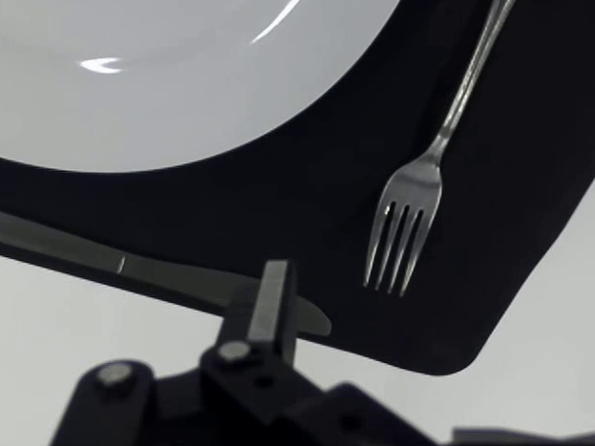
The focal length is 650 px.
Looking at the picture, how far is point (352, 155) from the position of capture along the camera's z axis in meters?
0.277

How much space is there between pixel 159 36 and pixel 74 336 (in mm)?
160

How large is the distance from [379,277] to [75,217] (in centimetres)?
13.9

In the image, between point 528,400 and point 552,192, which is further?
point 528,400

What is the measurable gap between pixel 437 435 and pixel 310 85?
0.223 meters

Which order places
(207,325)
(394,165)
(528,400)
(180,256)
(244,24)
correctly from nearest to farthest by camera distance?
1. (244,24)
2. (394,165)
3. (180,256)
4. (207,325)
5. (528,400)

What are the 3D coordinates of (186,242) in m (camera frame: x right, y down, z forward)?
(-0.049, 0.008, 0.299)

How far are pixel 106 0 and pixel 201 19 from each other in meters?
0.034

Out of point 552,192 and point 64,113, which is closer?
point 64,113

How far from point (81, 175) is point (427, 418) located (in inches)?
8.64

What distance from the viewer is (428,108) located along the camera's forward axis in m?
0.266

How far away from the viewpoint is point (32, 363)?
33.5 cm

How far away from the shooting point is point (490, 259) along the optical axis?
304 mm

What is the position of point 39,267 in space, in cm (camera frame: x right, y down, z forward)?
(-11.7, 2.0, 30.8)

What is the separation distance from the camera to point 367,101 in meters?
0.265

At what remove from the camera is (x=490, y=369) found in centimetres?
34.1

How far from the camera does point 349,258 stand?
303mm

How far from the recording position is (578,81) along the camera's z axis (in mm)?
260

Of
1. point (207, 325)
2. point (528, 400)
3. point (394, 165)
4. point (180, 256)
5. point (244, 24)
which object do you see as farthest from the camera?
point (528, 400)

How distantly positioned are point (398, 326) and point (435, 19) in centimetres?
15.1

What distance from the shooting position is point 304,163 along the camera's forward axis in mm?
279

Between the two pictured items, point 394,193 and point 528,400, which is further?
point 528,400

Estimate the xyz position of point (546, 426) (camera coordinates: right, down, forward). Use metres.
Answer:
(0.140, 0.114, 0.362)
